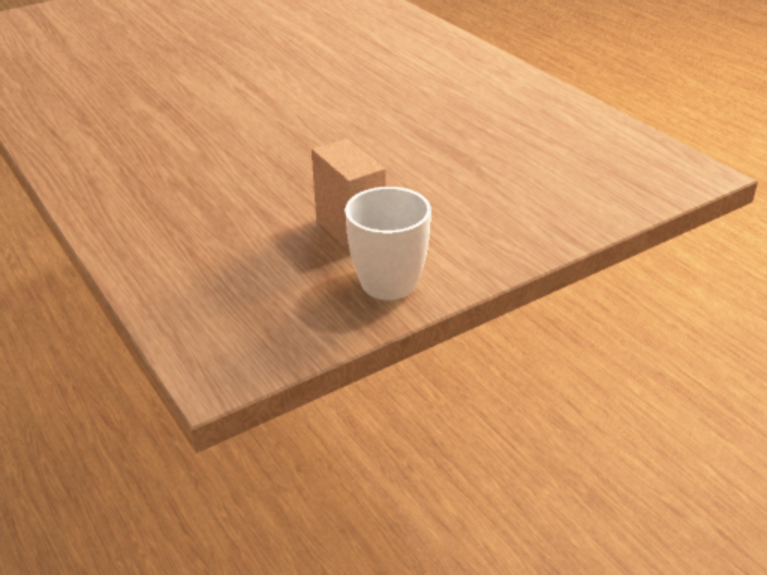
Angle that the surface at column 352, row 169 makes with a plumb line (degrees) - 89 deg
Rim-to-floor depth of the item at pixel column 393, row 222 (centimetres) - 8.1 centimeters
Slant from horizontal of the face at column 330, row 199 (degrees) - 90 deg
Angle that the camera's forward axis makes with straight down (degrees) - 53 deg
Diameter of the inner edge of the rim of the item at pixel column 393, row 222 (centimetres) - 7.0 centimeters
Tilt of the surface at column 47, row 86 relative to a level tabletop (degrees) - 0 deg
